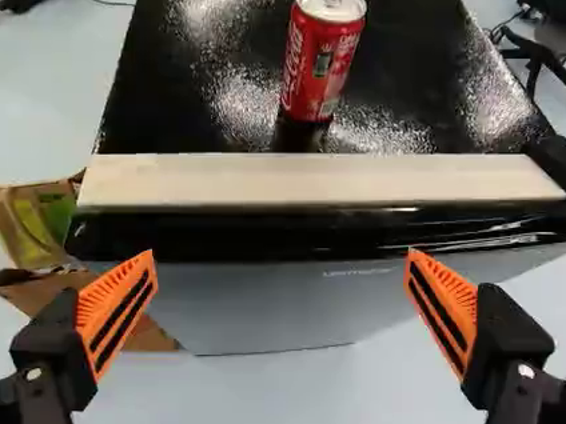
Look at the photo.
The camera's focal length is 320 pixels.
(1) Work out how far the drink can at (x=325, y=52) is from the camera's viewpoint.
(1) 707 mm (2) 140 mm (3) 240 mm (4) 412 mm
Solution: 3
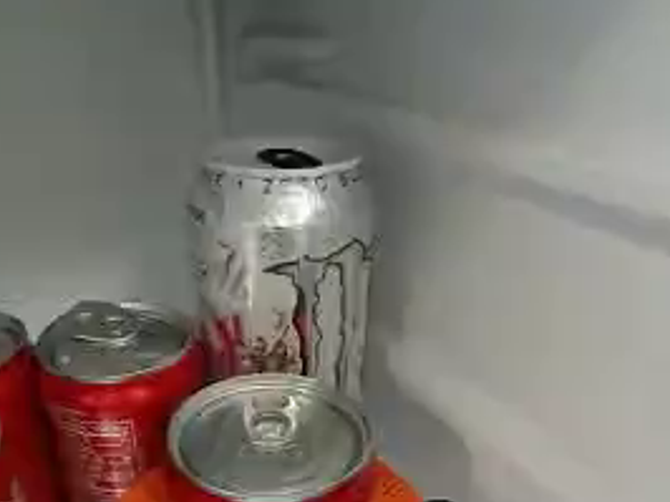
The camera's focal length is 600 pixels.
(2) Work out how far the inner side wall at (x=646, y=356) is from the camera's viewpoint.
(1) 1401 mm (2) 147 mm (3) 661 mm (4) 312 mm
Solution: 2
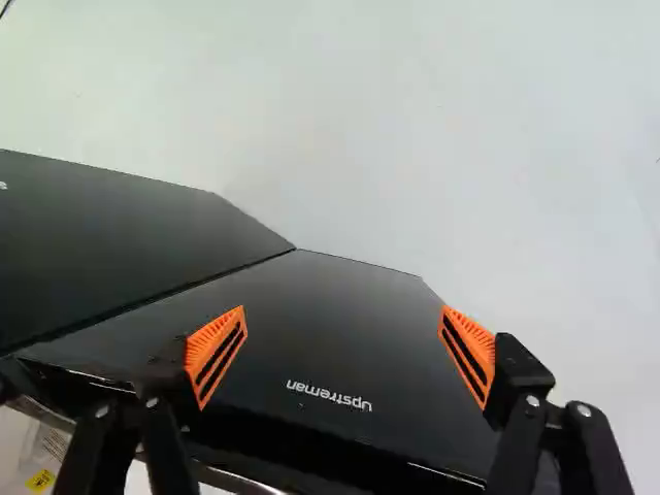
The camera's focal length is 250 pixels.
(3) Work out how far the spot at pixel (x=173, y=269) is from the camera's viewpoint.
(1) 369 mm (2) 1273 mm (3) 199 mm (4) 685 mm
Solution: 1
